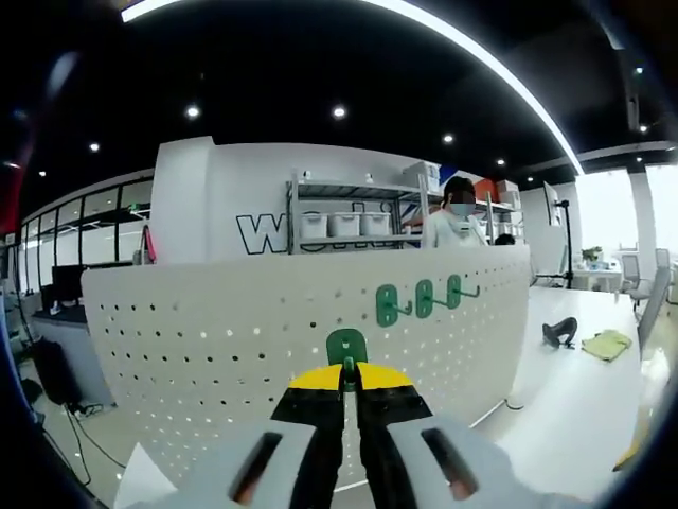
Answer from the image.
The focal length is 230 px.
- In this picture, how far from the camera is the small green plastic hook at 348,347? Use meters. Answer in a sentence.
- From the look of it, the small green plastic hook at 348,347 is 0.13 m from the camera.
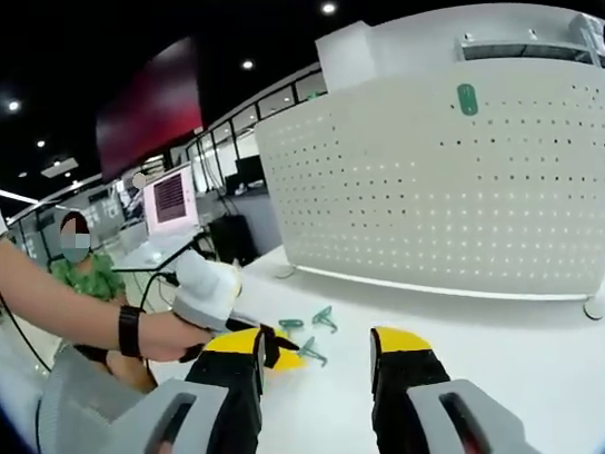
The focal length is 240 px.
- In this picture, how far from the camera is the hooks at 324,318? Use meters. Answer in a sentence.
- From the look of it, the hooks at 324,318 are 0.38 m from the camera.
